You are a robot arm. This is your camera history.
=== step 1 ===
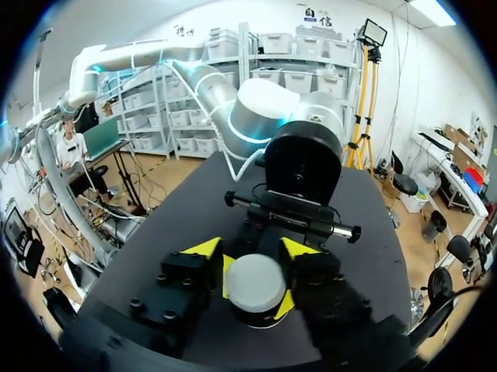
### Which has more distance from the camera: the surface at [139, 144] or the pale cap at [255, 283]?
the surface at [139, 144]

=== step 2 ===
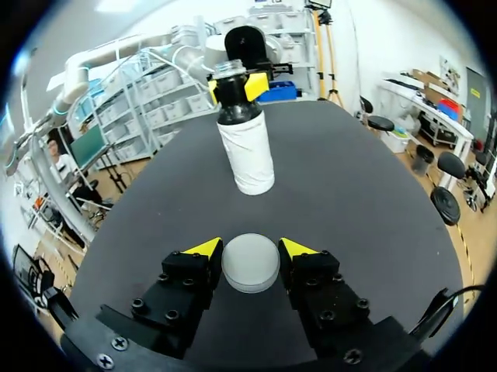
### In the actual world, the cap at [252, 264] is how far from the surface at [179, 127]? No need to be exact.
234 centimeters

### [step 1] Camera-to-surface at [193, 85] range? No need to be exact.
37 centimeters

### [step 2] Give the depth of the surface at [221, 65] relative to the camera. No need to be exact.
15 centimeters

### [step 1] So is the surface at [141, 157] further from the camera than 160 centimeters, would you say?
yes

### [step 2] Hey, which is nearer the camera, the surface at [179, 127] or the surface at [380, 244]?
the surface at [380, 244]

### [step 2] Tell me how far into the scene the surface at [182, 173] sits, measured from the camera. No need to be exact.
35 centimeters

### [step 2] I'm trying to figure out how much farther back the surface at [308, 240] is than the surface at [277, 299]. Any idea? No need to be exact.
5 centimeters

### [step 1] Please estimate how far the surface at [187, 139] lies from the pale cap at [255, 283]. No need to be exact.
223 centimeters

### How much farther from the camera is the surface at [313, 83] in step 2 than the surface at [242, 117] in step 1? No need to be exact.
137 centimeters

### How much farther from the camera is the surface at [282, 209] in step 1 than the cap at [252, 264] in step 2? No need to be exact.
6 centimeters

